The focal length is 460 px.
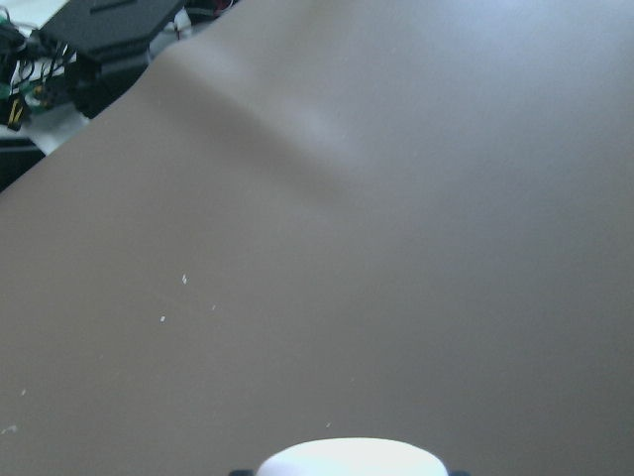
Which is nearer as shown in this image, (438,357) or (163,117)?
(438,357)

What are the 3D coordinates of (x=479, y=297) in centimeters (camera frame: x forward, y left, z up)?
(36.7, -12.9, -4.6)

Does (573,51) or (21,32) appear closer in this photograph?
(573,51)

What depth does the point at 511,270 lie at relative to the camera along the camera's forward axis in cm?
37.5

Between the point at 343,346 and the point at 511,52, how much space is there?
347 millimetres

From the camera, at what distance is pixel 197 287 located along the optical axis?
389 mm

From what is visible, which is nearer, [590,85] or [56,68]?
[590,85]

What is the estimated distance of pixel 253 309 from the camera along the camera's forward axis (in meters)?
0.38

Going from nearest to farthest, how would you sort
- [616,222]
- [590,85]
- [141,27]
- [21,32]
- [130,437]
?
[130,437], [616,222], [590,85], [141,27], [21,32]

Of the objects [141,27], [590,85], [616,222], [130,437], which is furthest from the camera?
[141,27]

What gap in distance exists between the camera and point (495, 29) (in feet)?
1.59

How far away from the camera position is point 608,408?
0.33m

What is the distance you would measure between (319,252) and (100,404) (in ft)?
0.68

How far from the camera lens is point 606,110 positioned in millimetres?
433

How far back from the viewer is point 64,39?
1.635 feet

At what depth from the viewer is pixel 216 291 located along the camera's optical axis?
0.39 meters

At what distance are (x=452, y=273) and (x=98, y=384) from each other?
295 millimetres

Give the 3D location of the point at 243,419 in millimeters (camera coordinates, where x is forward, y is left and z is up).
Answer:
(342, 55, -133)

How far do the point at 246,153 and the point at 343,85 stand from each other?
123 mm

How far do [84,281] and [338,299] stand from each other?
220 millimetres

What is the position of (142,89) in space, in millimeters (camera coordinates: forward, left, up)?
(481, 183, 157)

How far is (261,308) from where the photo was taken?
0.38 m

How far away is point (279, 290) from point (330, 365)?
7.4 centimetres
